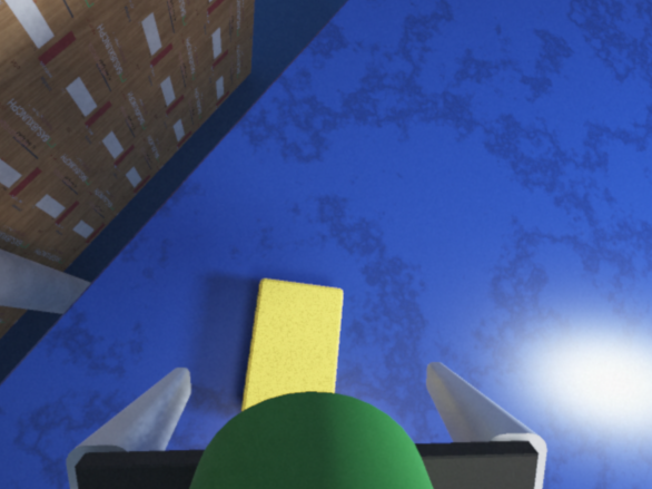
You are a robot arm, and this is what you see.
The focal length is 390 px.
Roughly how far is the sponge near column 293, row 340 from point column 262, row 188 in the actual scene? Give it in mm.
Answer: 131
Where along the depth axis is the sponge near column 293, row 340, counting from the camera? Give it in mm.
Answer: 287
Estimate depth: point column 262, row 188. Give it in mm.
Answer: 333
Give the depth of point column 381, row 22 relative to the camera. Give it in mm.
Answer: 401
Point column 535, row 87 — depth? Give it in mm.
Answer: 426
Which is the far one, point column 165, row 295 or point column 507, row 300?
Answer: point column 507, row 300
